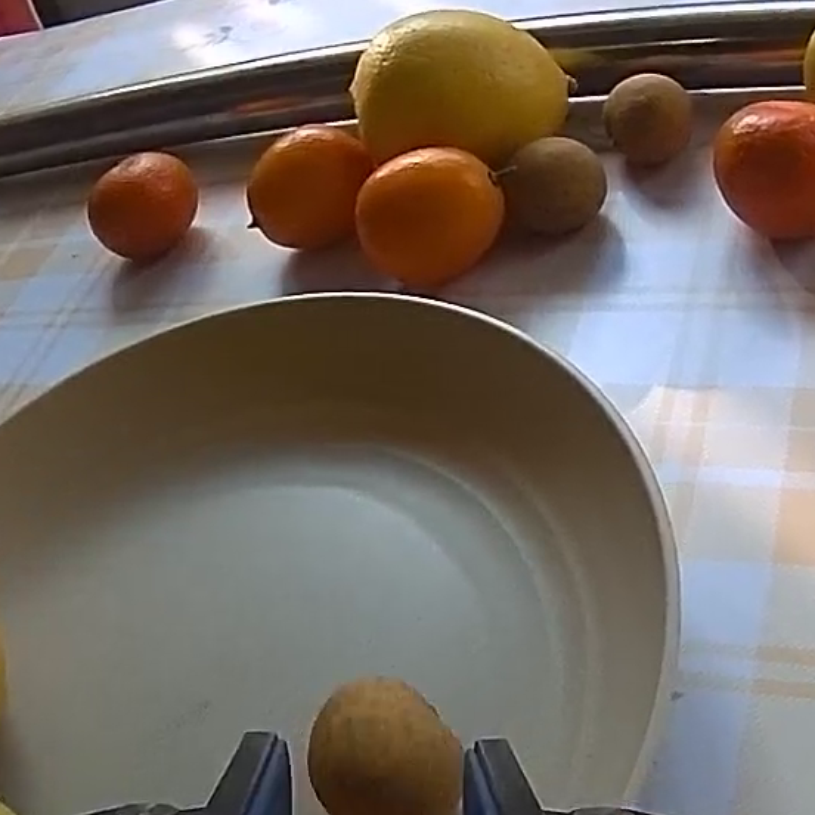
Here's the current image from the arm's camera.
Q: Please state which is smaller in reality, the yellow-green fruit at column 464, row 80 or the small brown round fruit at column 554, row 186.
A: the small brown round fruit
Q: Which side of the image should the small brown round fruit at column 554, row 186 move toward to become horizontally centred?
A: left
